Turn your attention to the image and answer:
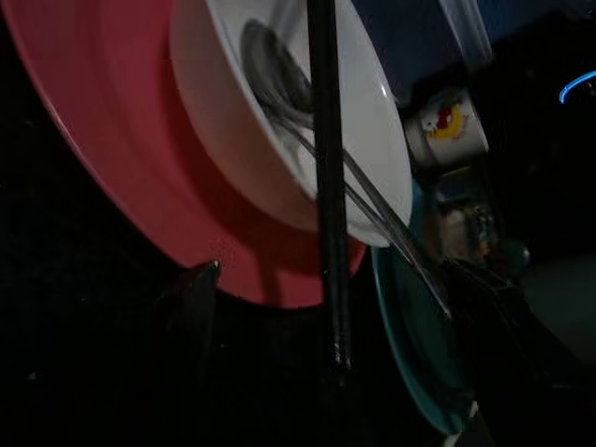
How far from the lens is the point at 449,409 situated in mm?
278

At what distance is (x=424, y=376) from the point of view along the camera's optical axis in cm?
26.2

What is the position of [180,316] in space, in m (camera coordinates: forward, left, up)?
(0.078, 0.026, -0.022)

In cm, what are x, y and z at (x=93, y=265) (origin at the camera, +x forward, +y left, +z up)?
(11.4, 6.4, -1.6)

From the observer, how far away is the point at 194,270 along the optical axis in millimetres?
97

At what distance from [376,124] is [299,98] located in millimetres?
48

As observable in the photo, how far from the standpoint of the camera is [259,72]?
189mm

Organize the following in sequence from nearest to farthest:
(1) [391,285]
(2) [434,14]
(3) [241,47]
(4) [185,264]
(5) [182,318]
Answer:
(5) [182,318] → (4) [185,264] → (3) [241,47] → (1) [391,285] → (2) [434,14]

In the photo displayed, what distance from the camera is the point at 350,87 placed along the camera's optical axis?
8.55 inches

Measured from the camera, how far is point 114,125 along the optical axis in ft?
0.393

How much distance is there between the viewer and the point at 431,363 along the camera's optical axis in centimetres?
27.3

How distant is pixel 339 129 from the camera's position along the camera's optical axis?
0.377 feet

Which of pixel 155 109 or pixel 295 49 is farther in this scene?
pixel 295 49

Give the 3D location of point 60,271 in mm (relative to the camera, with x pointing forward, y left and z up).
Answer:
(106, 70, -17)

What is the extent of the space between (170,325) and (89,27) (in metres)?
0.110

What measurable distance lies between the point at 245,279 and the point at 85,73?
0.087 meters

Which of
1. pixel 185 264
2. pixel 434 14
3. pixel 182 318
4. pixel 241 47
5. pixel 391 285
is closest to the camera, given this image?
pixel 182 318

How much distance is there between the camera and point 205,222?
0.139 meters

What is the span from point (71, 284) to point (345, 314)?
0.263 feet

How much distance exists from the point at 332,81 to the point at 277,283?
84mm

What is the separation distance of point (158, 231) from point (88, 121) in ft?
0.122

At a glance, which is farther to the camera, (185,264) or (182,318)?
(185,264)
